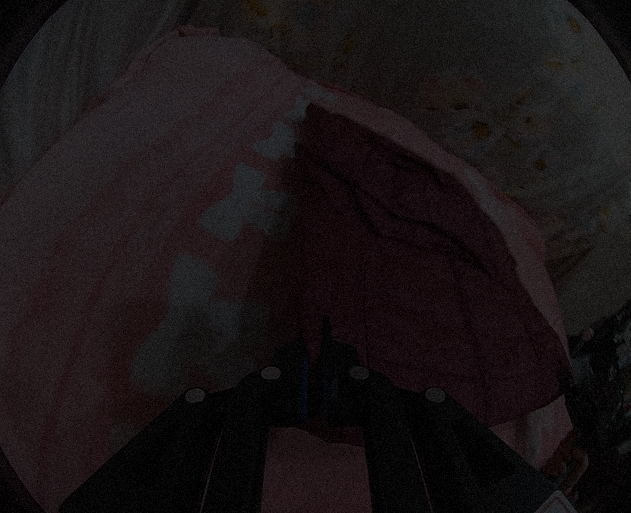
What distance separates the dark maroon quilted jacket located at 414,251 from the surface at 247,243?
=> around 6.8 in
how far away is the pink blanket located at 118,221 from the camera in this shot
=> around 6.7 in
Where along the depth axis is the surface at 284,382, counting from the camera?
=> around 2.8 in
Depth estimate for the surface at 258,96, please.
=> around 14.7 in
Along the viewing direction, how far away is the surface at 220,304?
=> around 7.1 in
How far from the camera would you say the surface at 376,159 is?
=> around 12.3 in
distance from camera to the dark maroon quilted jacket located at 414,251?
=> around 9.8 in
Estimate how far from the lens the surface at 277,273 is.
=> around 8.5 in
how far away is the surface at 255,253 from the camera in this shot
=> around 8.6 in
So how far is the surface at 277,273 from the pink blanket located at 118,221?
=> around 6.5 in
